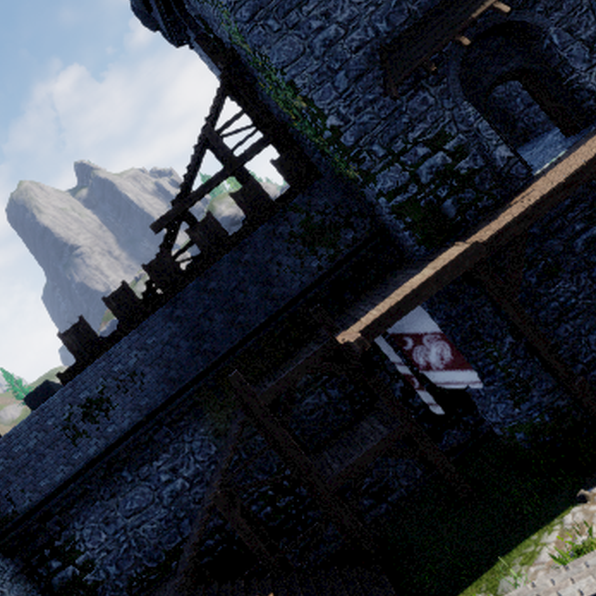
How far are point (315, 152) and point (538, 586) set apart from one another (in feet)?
53.1

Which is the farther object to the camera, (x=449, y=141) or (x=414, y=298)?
(x=449, y=141)

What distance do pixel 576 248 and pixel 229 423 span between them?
11.8 meters

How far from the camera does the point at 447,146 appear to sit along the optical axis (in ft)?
56.7

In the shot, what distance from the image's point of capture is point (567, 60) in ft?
57.2

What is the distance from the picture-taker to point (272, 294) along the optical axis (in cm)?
1887

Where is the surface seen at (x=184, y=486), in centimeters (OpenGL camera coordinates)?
(-409, -664, -1889)

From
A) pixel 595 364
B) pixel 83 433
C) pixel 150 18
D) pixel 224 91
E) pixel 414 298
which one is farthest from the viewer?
pixel 150 18

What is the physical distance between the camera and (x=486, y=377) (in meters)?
16.6

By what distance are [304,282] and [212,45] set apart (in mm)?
11164

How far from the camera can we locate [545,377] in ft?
53.6

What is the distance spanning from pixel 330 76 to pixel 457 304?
7.69m

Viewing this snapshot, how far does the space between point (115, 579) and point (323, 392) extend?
987 centimetres

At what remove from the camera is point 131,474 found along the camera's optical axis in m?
18.6

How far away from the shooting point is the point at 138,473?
1868cm

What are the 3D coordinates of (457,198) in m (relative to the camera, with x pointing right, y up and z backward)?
(4.49, 2.94, -17.36)

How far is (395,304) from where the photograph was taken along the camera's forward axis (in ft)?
47.0

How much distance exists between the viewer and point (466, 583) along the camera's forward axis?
45.9 feet

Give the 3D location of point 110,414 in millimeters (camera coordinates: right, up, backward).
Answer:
(-6519, -4032, -18079)

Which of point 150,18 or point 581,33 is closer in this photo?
point 581,33

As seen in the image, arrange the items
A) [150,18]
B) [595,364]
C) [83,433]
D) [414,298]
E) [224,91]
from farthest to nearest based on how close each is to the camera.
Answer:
[150,18] → [224,91] → [83,433] → [595,364] → [414,298]

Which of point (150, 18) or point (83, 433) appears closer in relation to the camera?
point (83, 433)

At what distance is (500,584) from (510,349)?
19.8 ft
